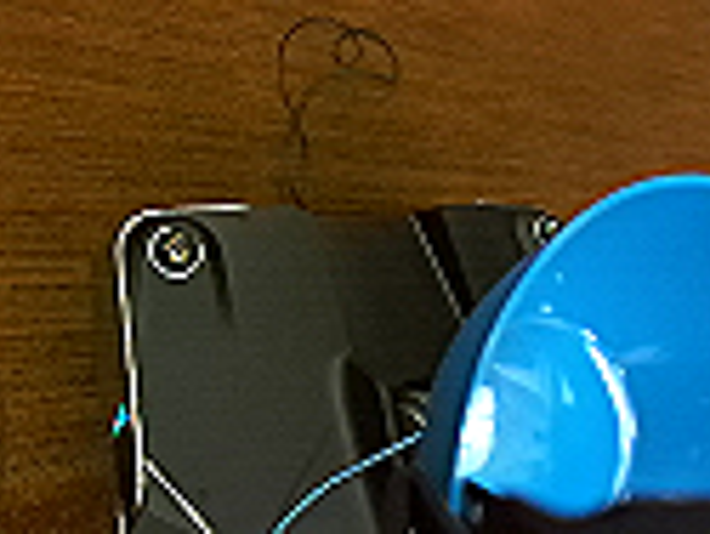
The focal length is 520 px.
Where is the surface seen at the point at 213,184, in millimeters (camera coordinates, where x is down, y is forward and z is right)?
(-139, 860, -239)

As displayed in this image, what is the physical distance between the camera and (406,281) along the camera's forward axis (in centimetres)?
68.0

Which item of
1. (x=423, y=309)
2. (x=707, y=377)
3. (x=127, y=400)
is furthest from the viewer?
(x=423, y=309)

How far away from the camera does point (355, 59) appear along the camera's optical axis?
3.291ft

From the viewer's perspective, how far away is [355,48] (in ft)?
3.307

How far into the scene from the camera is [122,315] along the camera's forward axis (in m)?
0.485

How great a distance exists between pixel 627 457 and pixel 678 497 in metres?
0.019

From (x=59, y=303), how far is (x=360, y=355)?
1.462 feet

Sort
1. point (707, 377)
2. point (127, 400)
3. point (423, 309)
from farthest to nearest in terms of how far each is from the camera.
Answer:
point (423, 309)
point (127, 400)
point (707, 377)

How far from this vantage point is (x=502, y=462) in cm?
19.1

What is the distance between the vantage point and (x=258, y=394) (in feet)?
1.632

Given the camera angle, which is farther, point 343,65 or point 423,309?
point 343,65

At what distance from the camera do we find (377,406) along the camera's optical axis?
0.509m

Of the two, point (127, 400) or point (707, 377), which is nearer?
point (707, 377)

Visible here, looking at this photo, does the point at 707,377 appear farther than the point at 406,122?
No

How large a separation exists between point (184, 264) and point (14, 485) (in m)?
0.405

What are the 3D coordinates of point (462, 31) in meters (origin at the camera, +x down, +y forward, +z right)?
(-0.505, 1.109, 0.230)

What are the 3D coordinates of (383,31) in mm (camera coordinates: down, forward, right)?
(-474, 1037, 57)

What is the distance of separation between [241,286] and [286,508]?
22.0 centimetres

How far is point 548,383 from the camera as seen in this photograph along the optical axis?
196mm

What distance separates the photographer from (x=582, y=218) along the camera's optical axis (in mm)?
159

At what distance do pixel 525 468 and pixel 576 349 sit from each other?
0.159 ft

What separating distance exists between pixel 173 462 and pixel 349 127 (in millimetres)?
694
